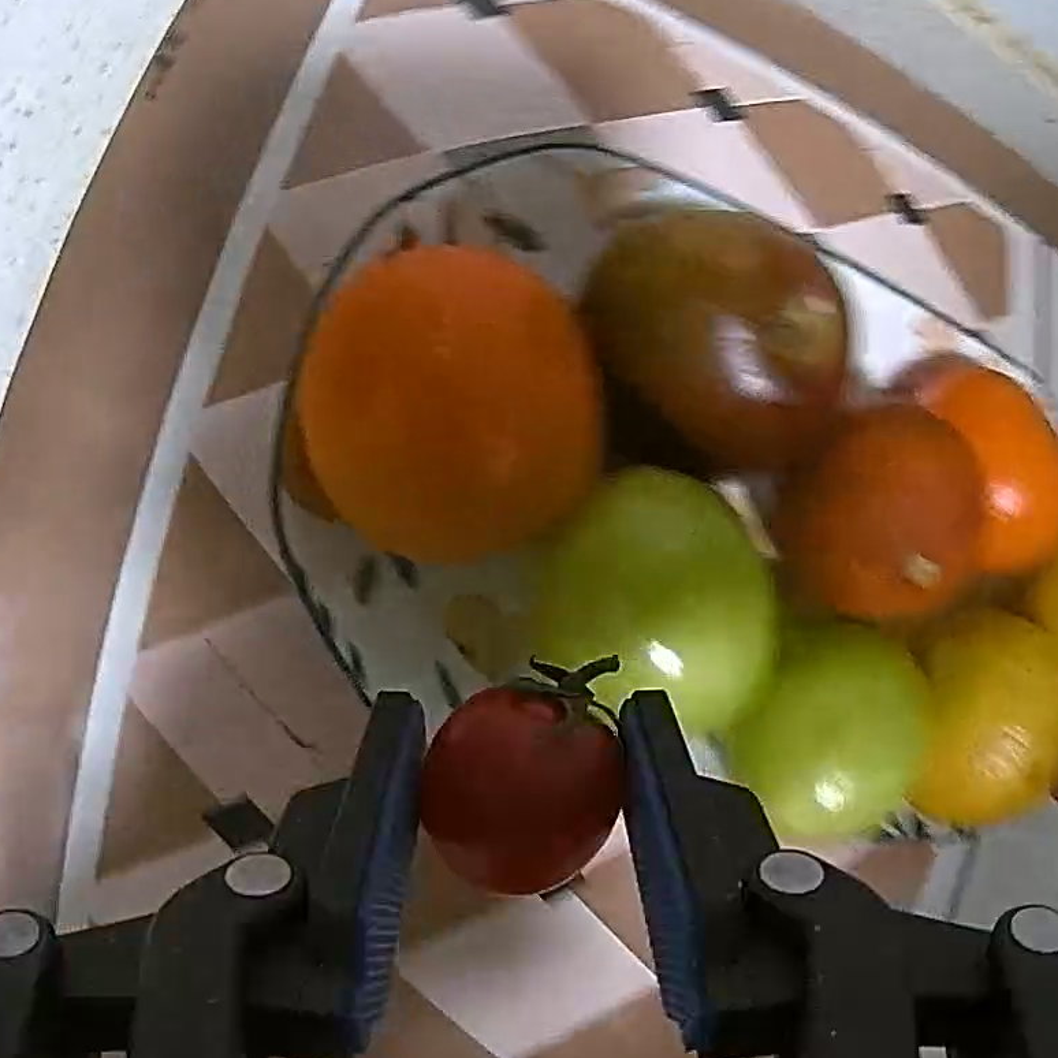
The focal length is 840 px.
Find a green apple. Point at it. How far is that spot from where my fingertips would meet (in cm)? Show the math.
Where the fingertips would meet: pixel (513, 713), depth ~ 13.1 cm
Green apple: pixel (656, 576), depth ~ 17.0 cm
Ahead = object depth - fingertip depth = 17.0 - 13.1 = 3.9 cm
Right of the fingertips ~ 2.9 cm
Down from the fingertips ~ -1.8 cm
Total distance = sqrt(ahead**2 + right**2 + down**2) = sqrt(3.9**2 + 2.9**2 + (-1.8)**2) = 5.2 cm
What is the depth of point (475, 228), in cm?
21.1
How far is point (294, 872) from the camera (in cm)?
7.3
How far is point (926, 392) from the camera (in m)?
0.23
